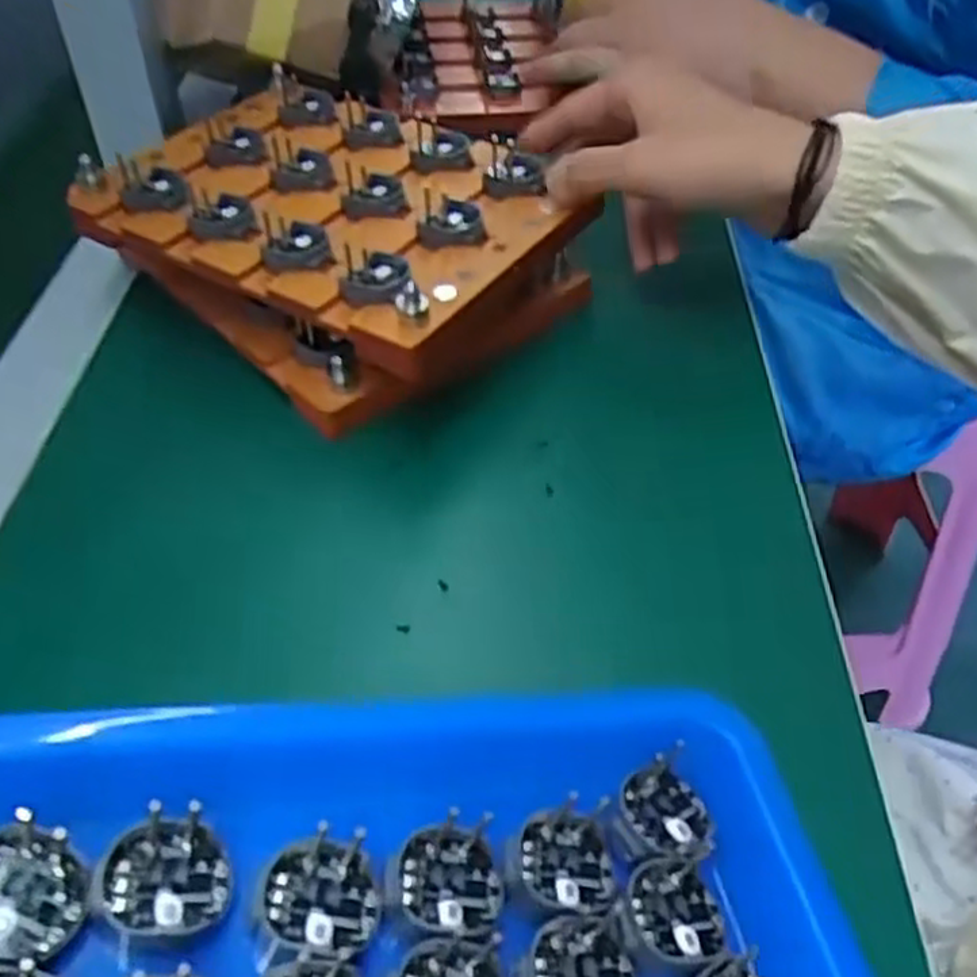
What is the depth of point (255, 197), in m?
0.393
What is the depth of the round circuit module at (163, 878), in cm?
20.9
